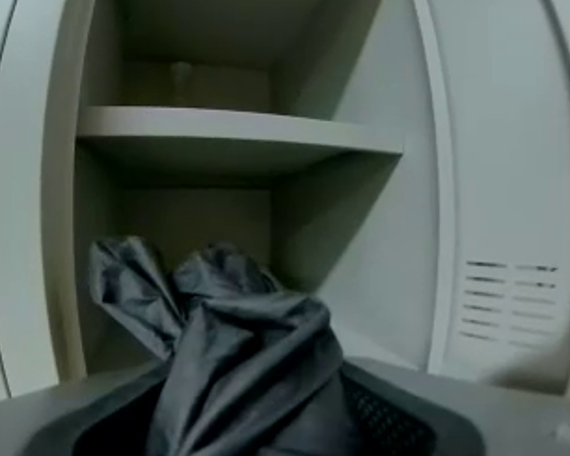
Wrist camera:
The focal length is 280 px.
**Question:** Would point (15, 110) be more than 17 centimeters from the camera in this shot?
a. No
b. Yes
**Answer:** a

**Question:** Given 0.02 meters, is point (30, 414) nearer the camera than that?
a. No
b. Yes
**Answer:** a

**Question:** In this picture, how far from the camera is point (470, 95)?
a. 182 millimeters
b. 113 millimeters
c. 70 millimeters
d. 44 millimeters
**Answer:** a

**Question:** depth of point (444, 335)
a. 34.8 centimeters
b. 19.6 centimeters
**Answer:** b

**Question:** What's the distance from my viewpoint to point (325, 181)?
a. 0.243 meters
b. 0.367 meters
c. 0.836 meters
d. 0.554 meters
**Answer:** b

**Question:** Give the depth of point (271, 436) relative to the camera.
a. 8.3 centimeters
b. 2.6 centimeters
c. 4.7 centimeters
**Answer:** a

